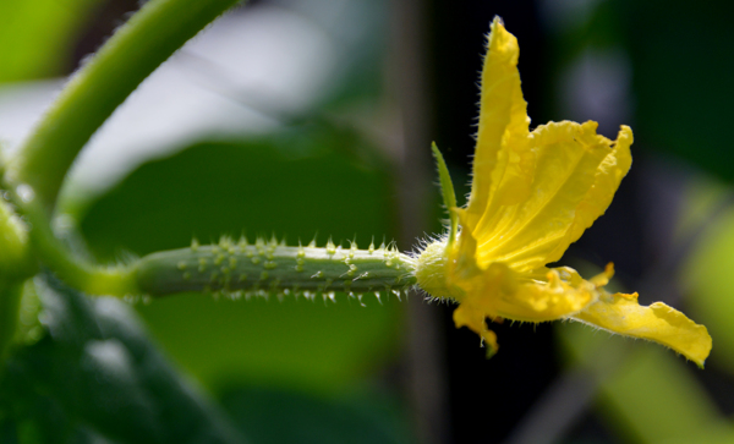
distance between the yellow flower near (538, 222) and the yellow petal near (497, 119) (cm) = 2
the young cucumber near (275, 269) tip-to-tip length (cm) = 4
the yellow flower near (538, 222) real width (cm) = 4
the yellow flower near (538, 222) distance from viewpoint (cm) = 13
